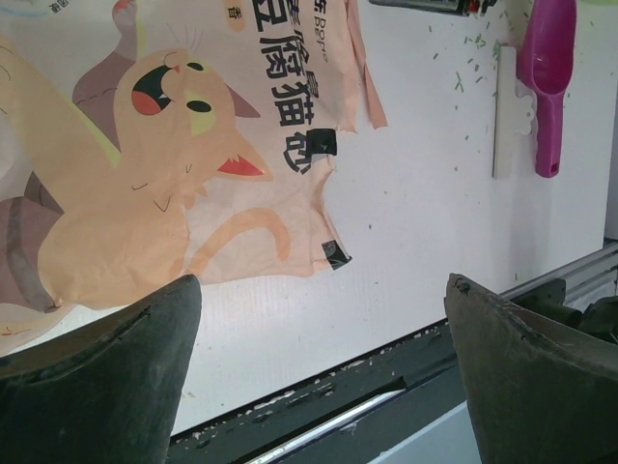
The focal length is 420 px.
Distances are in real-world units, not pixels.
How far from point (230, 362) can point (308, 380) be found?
8.4cm

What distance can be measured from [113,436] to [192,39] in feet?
0.73

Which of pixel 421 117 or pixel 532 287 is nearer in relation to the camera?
pixel 421 117

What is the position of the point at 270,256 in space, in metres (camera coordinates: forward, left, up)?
(0.283, 0.026, -0.017)

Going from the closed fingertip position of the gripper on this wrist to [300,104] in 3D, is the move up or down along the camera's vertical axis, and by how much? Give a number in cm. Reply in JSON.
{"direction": "up", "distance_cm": 9.9}

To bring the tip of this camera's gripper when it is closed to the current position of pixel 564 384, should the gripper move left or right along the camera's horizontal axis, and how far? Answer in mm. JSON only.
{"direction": "right", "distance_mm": 42}

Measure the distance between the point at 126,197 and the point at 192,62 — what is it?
0.09 m

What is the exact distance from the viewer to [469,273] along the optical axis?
19.22 inches

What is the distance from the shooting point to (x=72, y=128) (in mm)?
219

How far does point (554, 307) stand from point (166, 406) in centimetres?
55.7

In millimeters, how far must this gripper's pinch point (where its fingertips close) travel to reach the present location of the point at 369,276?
259

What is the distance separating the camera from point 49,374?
7.0 centimetres

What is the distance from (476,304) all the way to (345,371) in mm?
306

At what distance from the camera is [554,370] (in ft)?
0.25

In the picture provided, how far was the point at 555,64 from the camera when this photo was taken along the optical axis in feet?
1.50

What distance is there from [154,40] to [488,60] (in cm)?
36.6

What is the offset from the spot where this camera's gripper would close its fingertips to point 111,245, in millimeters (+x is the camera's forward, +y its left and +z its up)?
(76, 110, 11)

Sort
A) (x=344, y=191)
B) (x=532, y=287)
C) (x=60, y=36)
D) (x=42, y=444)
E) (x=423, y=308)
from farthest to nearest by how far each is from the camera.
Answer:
(x=532, y=287), (x=423, y=308), (x=344, y=191), (x=60, y=36), (x=42, y=444)

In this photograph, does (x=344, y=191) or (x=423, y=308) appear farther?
(x=423, y=308)

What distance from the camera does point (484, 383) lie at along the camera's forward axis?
0.362 ft

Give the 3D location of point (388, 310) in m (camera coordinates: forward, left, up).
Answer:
(0.422, -0.082, -0.081)

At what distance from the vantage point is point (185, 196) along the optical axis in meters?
0.24

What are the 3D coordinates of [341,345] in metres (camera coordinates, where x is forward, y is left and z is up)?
(0.394, -0.031, -0.108)

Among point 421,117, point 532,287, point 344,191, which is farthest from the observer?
point 532,287

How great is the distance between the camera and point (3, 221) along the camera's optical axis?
210 millimetres

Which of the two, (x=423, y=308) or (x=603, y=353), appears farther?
(x=423, y=308)

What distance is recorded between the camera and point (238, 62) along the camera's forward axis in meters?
0.26
